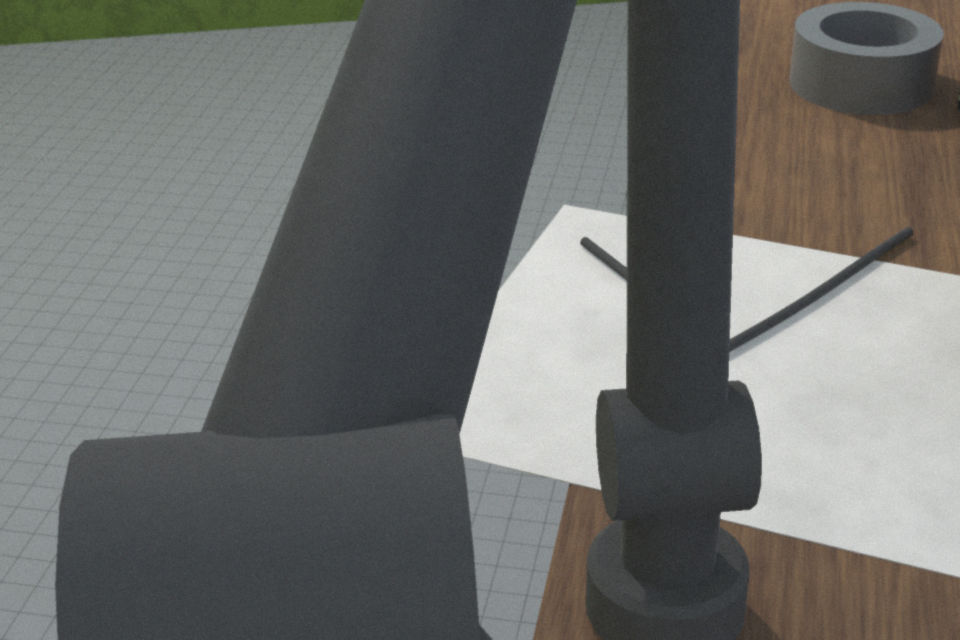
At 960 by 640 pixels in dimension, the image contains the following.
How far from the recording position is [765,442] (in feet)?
2.683

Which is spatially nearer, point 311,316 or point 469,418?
point 311,316

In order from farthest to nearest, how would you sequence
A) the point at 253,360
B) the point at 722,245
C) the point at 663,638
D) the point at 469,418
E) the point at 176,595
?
the point at 469,418 → the point at 663,638 → the point at 722,245 → the point at 253,360 → the point at 176,595

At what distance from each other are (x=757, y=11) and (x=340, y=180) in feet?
3.743

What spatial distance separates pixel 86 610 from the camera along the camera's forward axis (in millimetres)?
219

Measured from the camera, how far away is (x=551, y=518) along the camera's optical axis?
2.037 m

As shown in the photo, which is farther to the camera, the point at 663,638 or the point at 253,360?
the point at 663,638

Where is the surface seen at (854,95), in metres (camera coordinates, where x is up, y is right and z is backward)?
(0.172, 0.287, -1.161)

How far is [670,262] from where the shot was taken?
60.4 centimetres

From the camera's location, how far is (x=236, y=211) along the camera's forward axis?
2782mm

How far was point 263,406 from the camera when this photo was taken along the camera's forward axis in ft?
0.806

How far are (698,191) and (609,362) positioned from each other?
0.302 m

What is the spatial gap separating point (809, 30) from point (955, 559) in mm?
566

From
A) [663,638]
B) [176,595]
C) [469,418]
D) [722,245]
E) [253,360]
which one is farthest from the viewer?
[469,418]

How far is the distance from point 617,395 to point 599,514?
0.464ft

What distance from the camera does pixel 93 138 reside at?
305.2 cm

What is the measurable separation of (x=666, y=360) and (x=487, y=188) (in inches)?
13.85

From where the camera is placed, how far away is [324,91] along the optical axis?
323.0cm

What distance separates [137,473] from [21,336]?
230.8 cm

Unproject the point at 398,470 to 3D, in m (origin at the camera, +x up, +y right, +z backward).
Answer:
(-0.023, -0.013, -0.232)

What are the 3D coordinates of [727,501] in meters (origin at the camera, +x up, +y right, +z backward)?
(-0.077, 0.105, -0.642)

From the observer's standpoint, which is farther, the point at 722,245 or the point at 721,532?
the point at 721,532

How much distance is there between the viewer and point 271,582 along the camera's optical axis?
0.728 feet
